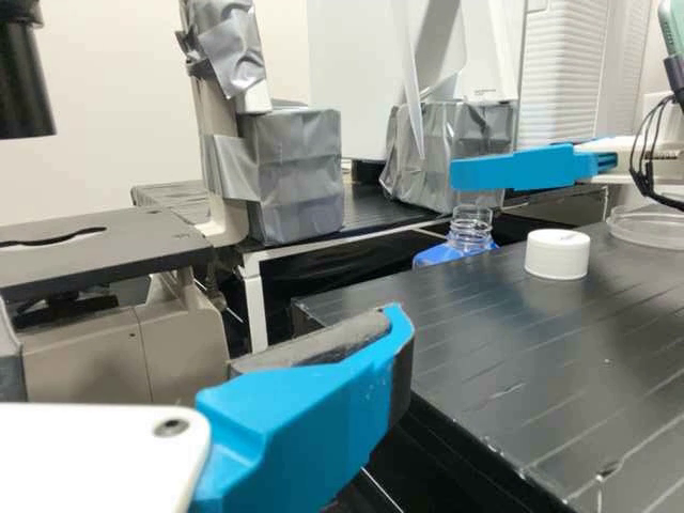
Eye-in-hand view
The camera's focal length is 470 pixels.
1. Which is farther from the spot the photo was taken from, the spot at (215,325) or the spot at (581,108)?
The spot at (581,108).
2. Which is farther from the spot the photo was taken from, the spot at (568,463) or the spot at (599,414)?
The spot at (599,414).
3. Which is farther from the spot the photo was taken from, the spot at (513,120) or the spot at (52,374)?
The spot at (513,120).
